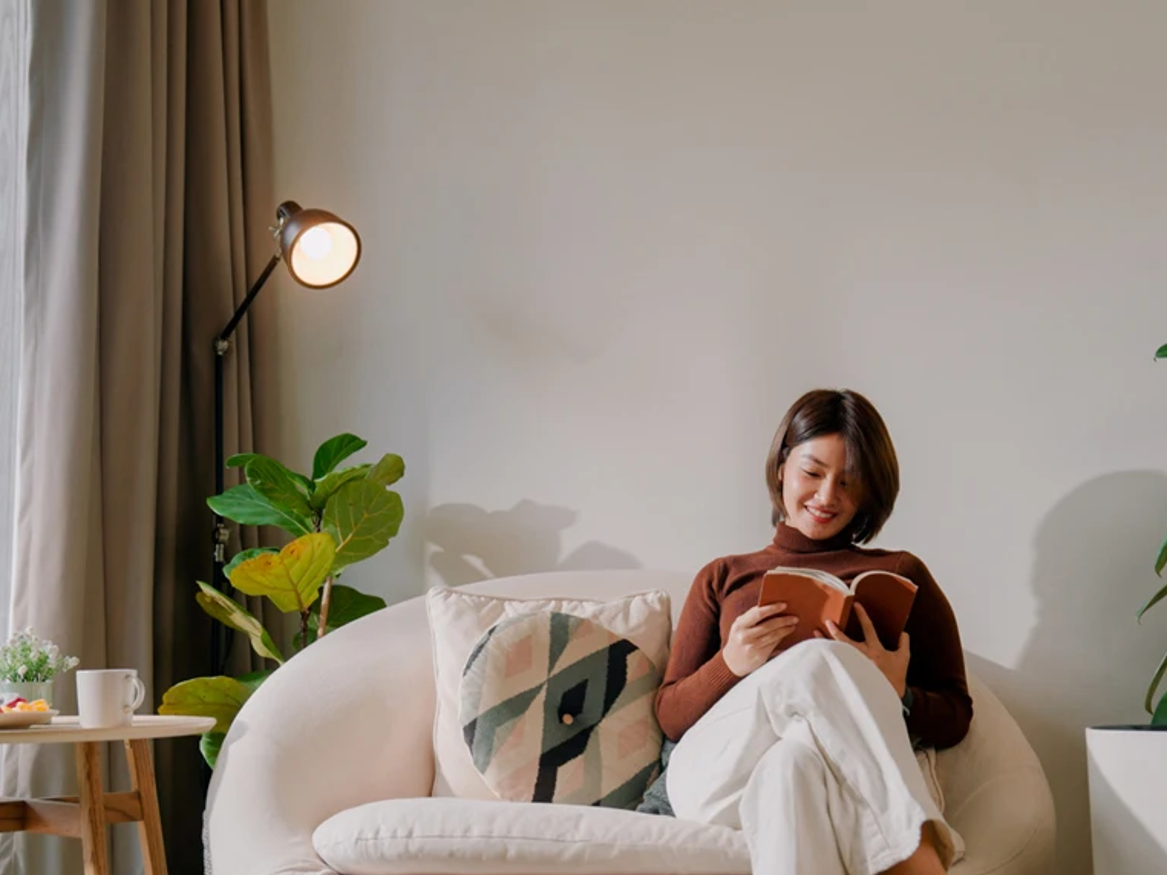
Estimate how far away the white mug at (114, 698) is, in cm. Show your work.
Endpoints: (76, 697), (145, 697)
True span ≈ 9.1 cm
Span in the image = 145 - 76 = 69 px
Focal length ≈ 1230 px
Depth = focal length · true span / span in the image = 1230 · 9.1 / 69 = 162.2 cm
